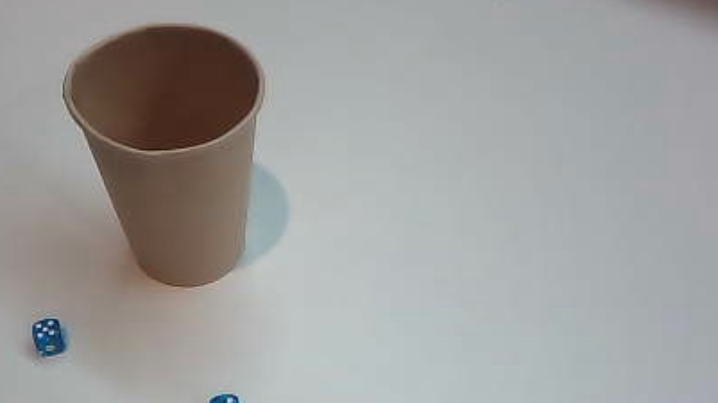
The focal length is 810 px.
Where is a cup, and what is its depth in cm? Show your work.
Pixel: (163, 97)
Endpoints: (137, 29), (239, 256)
Size in the image = √((239 − 137)² + (256 − 29)²) = 249 px
True size ≈ 10.5 cm
Distance = focal length × true size ÷ size in the image = 810 × 10.5 ÷ 249 = 34.2 cm
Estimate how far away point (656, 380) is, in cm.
32.8
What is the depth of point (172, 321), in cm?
35.6
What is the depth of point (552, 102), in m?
0.425
